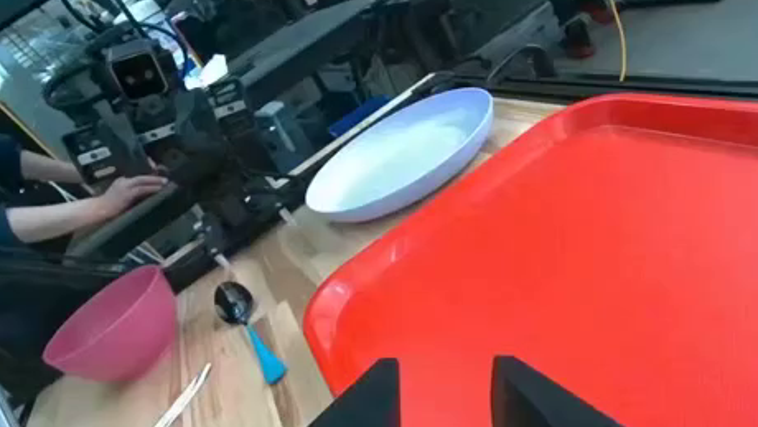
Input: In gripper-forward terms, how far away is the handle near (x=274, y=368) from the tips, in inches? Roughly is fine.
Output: Close to 12 inches.
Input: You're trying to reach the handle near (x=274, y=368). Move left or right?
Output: Left, as far as I can tell.
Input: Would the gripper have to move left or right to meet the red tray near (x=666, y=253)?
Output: Hmm, right.
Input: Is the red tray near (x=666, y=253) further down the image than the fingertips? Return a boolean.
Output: False.
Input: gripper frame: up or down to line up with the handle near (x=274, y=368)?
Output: Go down.
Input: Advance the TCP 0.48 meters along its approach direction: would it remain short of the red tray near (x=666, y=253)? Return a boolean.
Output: false
